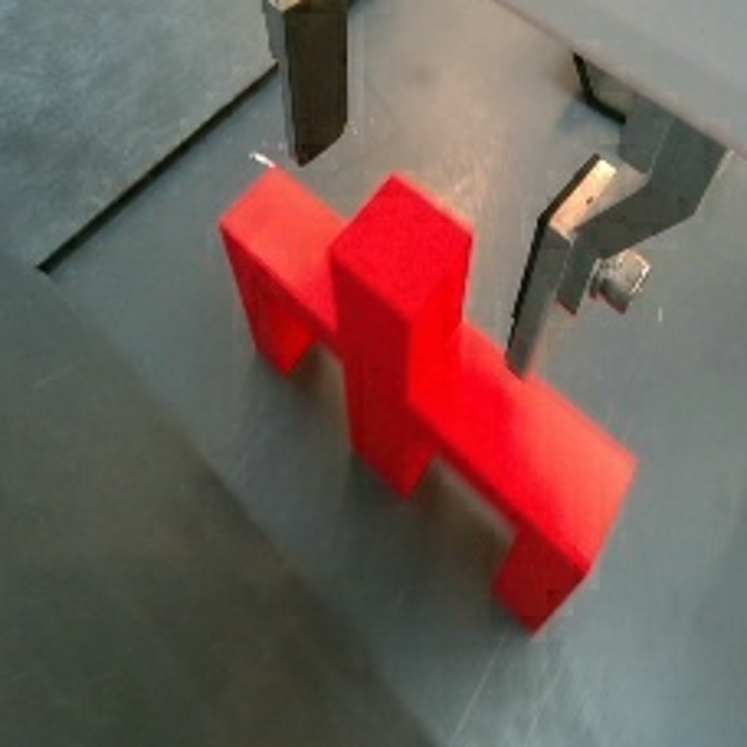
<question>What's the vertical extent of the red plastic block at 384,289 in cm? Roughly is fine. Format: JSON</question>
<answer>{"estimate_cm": 10}</answer>
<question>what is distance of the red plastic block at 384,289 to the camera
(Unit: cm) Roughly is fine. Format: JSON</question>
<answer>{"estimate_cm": 14}</answer>
